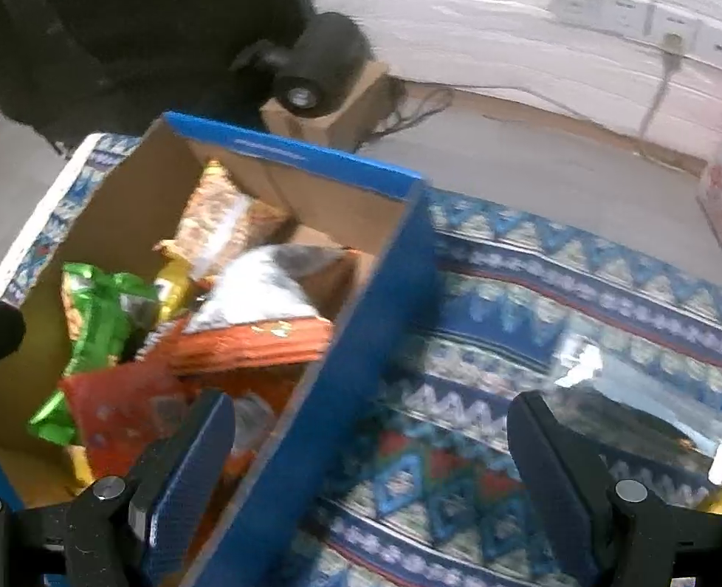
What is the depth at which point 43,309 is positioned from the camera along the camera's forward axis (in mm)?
261

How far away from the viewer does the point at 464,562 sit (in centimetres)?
21.9

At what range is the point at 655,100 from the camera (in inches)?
24.27

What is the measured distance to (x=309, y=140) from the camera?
808 millimetres

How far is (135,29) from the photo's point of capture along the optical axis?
1.693 ft

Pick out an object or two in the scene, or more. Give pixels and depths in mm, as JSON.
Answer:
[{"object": "silver packet", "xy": [633, 396], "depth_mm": 230}, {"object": "blue patterned cloth", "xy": [463, 580], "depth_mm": 214}, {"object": "blue-edged cardboard box", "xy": [390, 277], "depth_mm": 219}]

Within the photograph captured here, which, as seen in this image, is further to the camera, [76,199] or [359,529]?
[76,199]

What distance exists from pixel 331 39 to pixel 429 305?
67.4 centimetres

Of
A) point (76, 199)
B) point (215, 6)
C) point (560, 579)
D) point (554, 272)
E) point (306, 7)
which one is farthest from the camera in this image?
point (306, 7)

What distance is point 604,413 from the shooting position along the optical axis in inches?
9.74

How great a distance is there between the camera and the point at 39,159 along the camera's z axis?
1.249m

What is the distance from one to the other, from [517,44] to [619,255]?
1.933 feet

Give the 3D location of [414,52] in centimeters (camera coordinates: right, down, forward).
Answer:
(10.3, -47.2, 80.3)

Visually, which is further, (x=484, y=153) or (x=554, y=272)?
(x=484, y=153)

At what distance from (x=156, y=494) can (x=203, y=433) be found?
0.069 feet

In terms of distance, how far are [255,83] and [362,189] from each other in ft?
2.127

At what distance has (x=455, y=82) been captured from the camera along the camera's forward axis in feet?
2.703

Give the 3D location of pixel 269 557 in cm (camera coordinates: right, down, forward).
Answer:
(-5.2, 15.0, 22.4)
